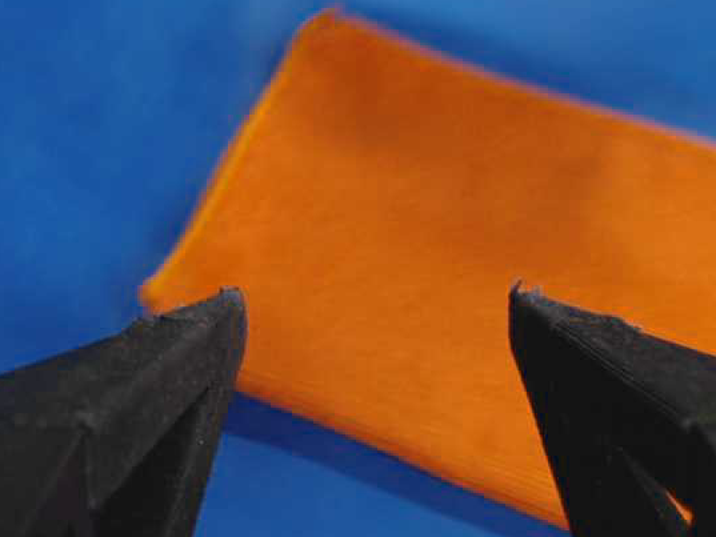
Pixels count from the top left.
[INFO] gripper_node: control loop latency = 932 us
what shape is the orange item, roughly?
Roughly rectangular, running out of frame
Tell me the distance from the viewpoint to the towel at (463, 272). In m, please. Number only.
0.288
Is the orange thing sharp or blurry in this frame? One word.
Blurry
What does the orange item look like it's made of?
It looks like it's made of fabric.
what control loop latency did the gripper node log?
932 us
